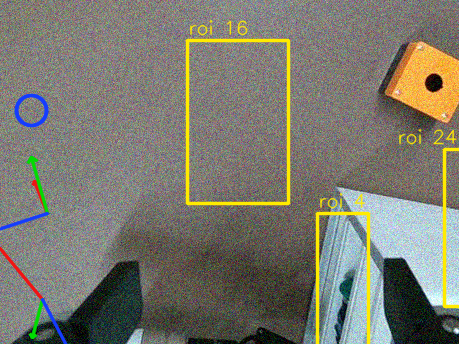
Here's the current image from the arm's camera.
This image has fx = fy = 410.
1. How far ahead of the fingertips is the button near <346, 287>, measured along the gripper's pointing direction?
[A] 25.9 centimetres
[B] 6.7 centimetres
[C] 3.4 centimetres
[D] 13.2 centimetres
A
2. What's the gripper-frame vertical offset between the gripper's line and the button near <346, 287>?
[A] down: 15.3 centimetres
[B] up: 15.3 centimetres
A
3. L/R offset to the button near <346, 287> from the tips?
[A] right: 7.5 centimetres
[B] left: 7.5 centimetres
A
